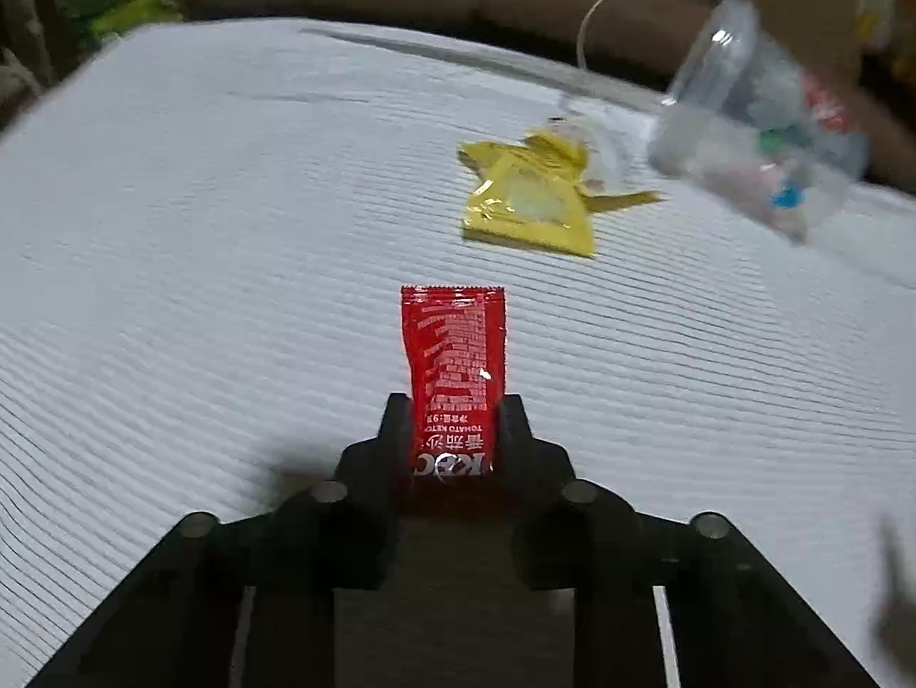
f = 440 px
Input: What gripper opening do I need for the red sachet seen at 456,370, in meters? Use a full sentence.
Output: The estimated width of the red sachet seen at 456,370 is 0.028 meters.
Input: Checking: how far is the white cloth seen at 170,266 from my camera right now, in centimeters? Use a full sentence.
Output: From where the picture was taken, the white cloth seen at 170,266 is about 14.9 centimeters away.
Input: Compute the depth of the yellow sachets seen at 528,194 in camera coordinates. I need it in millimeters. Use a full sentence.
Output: The depth of the yellow sachets seen at 528,194 is 181 millimeters.
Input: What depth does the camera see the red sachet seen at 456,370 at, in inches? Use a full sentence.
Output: The camera is separated from the red sachet seen at 456,370 by 5.1 inches.
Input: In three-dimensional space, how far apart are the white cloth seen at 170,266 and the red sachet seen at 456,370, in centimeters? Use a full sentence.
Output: Measured in 3D, the distance from the white cloth seen at 170,266 to the red sachet seen at 456,370 is 11.9 centimeters.
